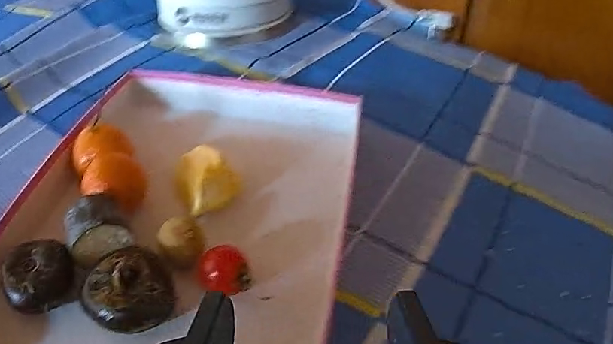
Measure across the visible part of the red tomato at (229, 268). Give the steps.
Actual span ≈ 2.6 cm
Endpoints: (198, 276), (248, 264)
Span in the image = sqrt((248 - 198)^2 + (276 - 264)^2) = 51 px
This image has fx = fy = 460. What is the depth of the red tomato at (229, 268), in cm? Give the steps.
Distance = focal length * actual span / span in the image = 460 * 2.6 / 51 = 23.5 cm
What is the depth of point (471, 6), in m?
0.50
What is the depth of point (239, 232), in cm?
26.8
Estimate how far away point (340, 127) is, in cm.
33.8
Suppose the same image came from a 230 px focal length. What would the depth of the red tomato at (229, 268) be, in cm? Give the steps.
Distance = focal length * actual span / span in the image = 230 * 2.6 / 51 = 11.7 cm
